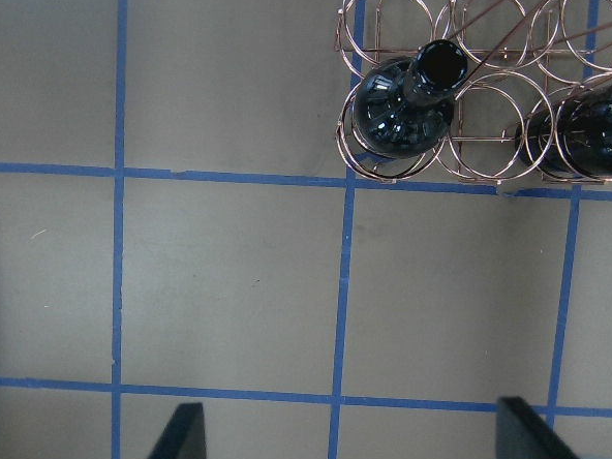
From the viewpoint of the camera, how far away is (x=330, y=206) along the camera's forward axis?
19.92 inches

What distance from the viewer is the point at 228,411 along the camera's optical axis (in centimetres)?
53.4

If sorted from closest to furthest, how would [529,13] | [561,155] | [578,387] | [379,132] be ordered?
[379,132], [561,155], [529,13], [578,387]

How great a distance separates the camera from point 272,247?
0.512 meters

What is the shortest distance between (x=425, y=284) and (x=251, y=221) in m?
0.198

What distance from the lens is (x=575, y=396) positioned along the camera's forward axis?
52.0 centimetres

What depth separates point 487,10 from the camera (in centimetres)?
47.6

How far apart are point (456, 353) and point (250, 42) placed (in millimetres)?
395

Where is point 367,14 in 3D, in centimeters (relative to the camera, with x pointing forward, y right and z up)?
(48.4, 6.2, 21.8)

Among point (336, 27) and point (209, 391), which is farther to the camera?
point (209, 391)

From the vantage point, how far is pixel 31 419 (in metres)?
0.541

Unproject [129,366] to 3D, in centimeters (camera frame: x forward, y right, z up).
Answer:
(53.1, -19.5, -15.2)

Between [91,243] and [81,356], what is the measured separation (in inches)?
5.01

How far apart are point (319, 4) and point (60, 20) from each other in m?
0.266

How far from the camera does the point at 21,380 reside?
1.762 ft

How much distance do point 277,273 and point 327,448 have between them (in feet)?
0.678

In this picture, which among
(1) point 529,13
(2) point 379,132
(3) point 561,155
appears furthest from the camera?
(1) point 529,13

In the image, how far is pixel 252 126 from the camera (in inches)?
19.67

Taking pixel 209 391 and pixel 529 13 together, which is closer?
pixel 529 13

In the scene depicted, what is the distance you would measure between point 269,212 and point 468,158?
0.217 meters

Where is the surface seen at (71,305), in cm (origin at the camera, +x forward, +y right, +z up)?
(52.6, -25.6, -8.3)

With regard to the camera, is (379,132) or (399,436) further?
(399,436)

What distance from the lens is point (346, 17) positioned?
486mm
